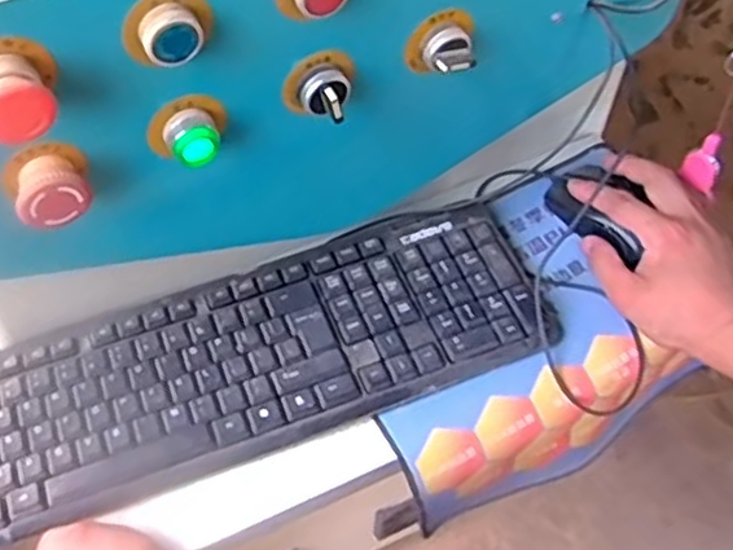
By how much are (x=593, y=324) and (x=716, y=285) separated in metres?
0.09

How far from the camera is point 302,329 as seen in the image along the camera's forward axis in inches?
23.56

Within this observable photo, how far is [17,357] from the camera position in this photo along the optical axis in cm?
57.8

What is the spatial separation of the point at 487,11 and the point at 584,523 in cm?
140.0

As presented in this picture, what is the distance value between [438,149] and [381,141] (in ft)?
0.15

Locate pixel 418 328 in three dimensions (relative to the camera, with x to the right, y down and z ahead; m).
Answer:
(0.036, 0.036, 0.603)

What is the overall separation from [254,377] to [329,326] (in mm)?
65

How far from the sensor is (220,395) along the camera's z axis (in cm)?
56.5

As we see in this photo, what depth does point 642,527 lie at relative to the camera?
177.4cm

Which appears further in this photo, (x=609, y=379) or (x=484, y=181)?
(x=484, y=181)

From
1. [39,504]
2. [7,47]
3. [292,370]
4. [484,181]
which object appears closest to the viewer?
[7,47]

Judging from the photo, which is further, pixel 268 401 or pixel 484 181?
pixel 484 181

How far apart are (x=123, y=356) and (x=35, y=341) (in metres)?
0.07

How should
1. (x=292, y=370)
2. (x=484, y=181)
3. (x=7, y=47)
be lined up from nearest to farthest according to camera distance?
(x=7, y=47) < (x=292, y=370) < (x=484, y=181)

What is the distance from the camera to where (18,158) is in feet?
1.37

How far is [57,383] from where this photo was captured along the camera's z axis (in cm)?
56.9

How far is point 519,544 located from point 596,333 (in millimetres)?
1198

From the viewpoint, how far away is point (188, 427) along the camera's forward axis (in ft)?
1.81

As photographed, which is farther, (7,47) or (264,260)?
(264,260)

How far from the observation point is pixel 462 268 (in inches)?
24.82

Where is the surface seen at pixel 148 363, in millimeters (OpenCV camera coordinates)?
(-151, 61, 576)

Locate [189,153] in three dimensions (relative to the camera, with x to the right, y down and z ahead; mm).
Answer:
(-97, -67, 448)

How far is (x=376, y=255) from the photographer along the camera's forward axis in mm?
634
